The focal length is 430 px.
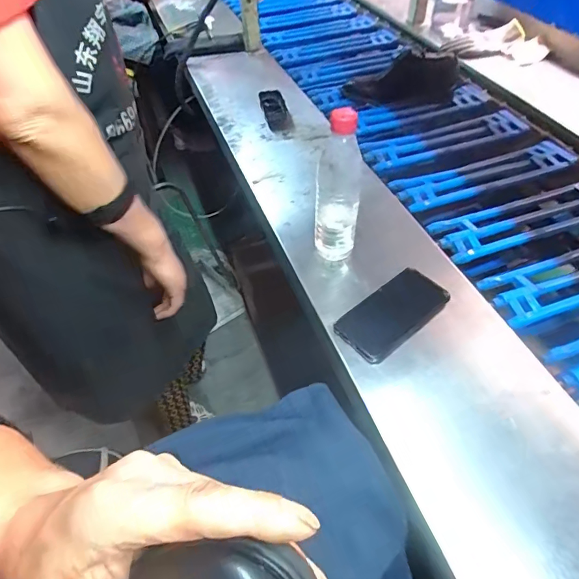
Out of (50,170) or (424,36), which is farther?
(424,36)

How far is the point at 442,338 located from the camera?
0.576 metres

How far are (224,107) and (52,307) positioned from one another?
67.3 centimetres

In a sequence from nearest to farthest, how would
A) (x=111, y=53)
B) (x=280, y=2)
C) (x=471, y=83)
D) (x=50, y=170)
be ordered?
(x=50, y=170) → (x=111, y=53) → (x=471, y=83) → (x=280, y=2)

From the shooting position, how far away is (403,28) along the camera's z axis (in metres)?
1.462

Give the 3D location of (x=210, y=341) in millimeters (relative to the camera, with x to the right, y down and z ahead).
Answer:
(-293, 192, 1597)

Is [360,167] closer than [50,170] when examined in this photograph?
No

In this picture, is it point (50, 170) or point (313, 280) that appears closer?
point (50, 170)

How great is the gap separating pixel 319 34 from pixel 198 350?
1123 millimetres

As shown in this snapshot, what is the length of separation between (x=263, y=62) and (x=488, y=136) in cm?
69.6

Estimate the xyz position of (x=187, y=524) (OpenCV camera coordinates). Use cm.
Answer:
(-3.8, 8.8, 16.1)

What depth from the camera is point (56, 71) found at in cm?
48.4

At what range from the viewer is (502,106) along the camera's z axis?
110.1cm

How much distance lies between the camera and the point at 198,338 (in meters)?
1.081

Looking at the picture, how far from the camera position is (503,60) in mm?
1218

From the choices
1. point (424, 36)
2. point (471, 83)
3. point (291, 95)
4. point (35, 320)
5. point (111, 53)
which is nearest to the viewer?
point (111, 53)

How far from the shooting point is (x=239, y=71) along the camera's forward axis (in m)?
1.283

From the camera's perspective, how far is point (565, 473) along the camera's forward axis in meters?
0.464

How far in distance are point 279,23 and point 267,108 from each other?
786 millimetres

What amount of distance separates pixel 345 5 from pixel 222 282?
1.165 m

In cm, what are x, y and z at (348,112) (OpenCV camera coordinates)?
(7.2, -21.5, 52.5)

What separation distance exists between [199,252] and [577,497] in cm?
152.6

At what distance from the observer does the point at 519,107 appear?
1108 millimetres
